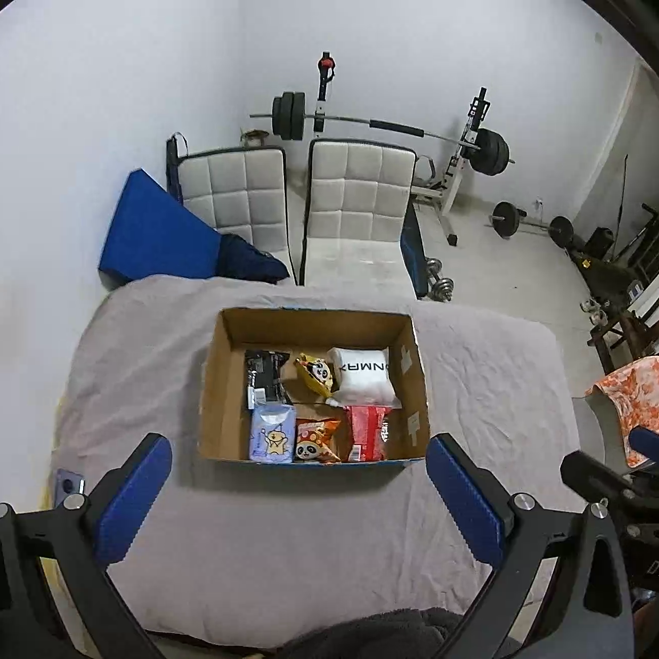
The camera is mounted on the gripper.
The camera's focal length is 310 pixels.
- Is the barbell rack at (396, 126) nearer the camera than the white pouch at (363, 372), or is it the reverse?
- Pretty sure it's the white pouch.
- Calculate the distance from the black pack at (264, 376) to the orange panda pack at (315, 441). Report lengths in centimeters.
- About 15.2 centimeters, straight-line.
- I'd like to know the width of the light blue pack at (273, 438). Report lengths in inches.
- Approximately 2.8 inches.
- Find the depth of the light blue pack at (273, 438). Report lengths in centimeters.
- Its depth is about 47.7 centimeters.
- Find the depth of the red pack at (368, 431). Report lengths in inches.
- It's roughly 18.7 inches from the lens.
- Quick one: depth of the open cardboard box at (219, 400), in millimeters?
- About 509 millimeters.
